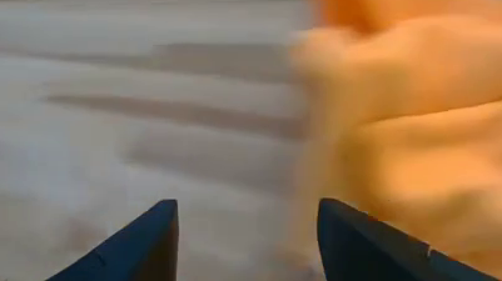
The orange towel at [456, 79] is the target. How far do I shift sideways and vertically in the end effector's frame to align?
right 9.8 cm / up 2.0 cm
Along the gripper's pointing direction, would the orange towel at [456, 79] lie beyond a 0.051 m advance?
yes
